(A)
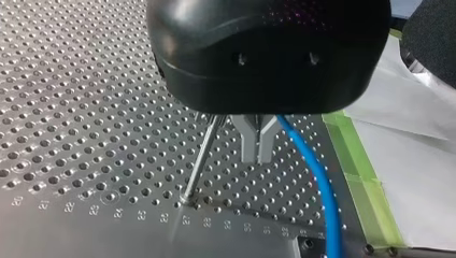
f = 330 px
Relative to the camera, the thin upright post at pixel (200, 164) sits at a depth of 280 mm.
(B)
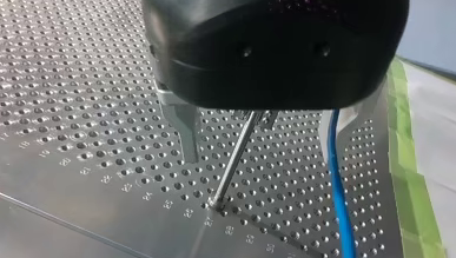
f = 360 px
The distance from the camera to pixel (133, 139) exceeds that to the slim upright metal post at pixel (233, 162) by 69 mm.
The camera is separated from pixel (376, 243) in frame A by 348 mm.
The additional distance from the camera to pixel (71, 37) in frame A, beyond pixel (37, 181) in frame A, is 156 mm.
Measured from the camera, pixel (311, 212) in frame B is 364 mm away.
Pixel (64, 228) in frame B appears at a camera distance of 277 mm.
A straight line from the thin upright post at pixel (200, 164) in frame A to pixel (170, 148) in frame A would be 88 mm long.
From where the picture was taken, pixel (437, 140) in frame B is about 572 mm away.
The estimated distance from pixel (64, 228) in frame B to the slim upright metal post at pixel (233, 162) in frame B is 142 mm.
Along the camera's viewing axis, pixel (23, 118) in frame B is 351 mm out.
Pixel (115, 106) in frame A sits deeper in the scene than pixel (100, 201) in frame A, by 87 mm.
